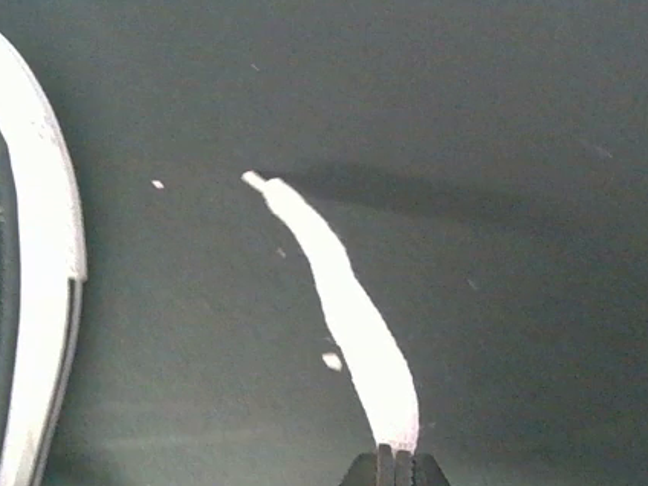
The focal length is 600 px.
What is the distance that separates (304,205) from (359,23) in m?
0.063

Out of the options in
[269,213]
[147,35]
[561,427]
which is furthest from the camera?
[147,35]

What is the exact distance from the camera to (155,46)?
20.9cm

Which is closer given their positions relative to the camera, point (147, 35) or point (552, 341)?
point (552, 341)

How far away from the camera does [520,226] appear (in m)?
0.173

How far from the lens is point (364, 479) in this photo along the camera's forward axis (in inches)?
3.18

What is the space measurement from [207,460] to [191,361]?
29 mm

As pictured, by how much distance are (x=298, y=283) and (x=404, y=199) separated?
4.1 cm

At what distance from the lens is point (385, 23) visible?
0.196 metres

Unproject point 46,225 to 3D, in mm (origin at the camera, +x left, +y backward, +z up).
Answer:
(79, -178, 5)

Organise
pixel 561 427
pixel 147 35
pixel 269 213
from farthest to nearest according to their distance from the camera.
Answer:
pixel 147 35 > pixel 269 213 > pixel 561 427

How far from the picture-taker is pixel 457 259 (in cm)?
17.4

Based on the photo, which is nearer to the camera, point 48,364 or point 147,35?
point 48,364

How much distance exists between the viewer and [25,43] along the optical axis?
0.717 ft

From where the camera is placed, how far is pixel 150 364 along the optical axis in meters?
0.184

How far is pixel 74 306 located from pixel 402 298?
0.099 metres

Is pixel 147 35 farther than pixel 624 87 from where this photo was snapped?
Yes

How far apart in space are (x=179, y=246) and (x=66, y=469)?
74 mm

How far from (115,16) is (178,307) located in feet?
0.344

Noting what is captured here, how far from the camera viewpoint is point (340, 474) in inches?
6.53

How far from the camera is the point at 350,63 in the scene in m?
0.195

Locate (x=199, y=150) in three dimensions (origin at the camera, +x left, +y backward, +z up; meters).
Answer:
(0.039, -0.197, 0.029)

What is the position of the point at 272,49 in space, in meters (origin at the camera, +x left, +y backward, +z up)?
(0.016, -0.201, 0.063)
